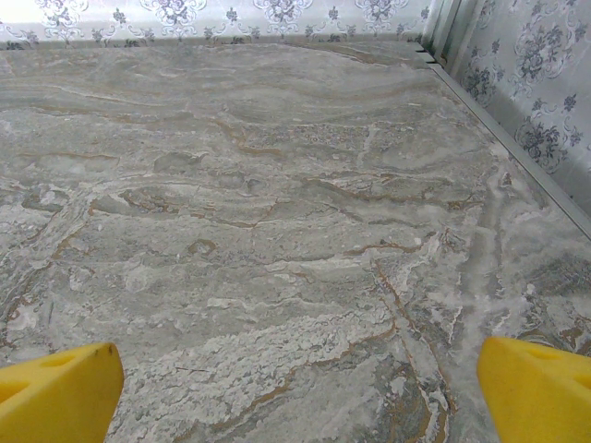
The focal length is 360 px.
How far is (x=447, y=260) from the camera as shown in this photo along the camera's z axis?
20.3cm

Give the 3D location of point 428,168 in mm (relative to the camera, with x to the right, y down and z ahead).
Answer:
(94, -38, 257)

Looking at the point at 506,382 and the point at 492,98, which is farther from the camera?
the point at 492,98

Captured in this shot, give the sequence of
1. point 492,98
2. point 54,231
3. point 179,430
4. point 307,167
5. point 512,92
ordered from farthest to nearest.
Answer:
point 492,98 → point 512,92 → point 307,167 → point 54,231 → point 179,430

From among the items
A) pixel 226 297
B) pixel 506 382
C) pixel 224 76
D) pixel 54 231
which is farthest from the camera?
pixel 224 76

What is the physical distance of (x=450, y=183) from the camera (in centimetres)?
24.7

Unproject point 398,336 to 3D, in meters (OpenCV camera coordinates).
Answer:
(0.048, 0.055, 0.171)

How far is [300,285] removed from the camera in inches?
7.35

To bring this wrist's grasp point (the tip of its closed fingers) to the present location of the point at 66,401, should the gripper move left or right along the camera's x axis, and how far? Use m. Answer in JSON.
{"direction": "left", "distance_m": 0.048}

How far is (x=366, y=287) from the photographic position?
188 millimetres

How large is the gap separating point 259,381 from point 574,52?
363mm

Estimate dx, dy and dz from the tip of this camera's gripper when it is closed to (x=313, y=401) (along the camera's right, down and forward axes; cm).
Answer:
(0.6, 4.0, 5.6)

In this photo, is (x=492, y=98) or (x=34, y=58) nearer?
(x=34, y=58)

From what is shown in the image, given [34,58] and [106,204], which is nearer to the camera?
[106,204]

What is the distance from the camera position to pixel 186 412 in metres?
0.14

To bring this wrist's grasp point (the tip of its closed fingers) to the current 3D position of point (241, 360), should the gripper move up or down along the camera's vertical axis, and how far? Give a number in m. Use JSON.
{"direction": "down", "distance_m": 0.026}

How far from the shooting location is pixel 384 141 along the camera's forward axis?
0.28m

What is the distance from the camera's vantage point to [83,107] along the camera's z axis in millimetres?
283

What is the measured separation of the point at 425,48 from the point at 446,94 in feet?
0.54

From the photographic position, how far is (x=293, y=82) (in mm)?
327

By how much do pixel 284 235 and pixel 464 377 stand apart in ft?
0.37

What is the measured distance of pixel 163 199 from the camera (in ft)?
0.73

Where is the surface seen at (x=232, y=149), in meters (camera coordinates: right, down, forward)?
(-0.046, -0.052, 0.258)

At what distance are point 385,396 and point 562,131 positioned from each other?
30.7cm

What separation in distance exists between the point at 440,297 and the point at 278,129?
168mm

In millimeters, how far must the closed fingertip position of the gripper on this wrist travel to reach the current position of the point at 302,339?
77

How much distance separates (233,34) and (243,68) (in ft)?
0.32
